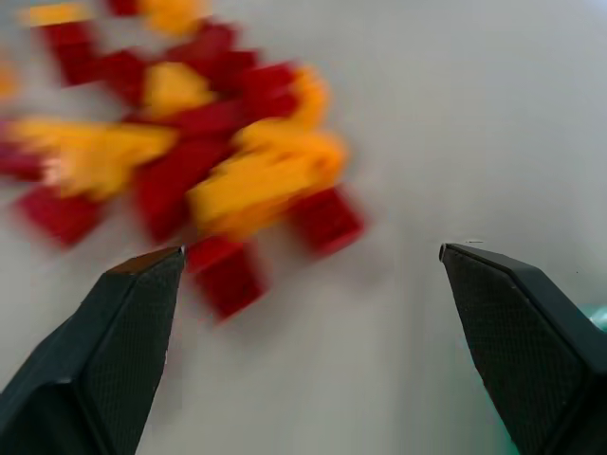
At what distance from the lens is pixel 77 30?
0.630 ft

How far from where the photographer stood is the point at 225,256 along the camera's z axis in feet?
0.474

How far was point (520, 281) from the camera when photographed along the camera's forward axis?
0.071 meters

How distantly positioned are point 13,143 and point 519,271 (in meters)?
0.197

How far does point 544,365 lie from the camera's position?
6.2 centimetres

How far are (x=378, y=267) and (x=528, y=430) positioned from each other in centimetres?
11.7

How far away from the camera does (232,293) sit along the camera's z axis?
14.4cm

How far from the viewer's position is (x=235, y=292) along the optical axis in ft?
0.475

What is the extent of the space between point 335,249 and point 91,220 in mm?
110

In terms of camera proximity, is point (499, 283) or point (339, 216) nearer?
point (499, 283)

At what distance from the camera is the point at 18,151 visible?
0.161 metres

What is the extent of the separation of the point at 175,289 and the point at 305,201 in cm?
9.0

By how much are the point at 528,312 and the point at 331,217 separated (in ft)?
0.358

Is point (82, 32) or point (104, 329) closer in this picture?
point (104, 329)

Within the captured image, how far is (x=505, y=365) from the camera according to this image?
0.072 m

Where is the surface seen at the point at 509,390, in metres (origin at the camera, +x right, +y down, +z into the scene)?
(0.041, 0.031, 0.071)

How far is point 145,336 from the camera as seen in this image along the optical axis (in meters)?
0.073

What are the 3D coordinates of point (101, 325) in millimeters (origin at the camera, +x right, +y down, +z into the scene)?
(-33, 16, 62)

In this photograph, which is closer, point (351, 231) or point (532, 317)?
point (532, 317)

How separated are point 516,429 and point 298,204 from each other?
122 mm

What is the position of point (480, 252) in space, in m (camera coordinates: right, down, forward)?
(0.044, 0.006, 0.091)
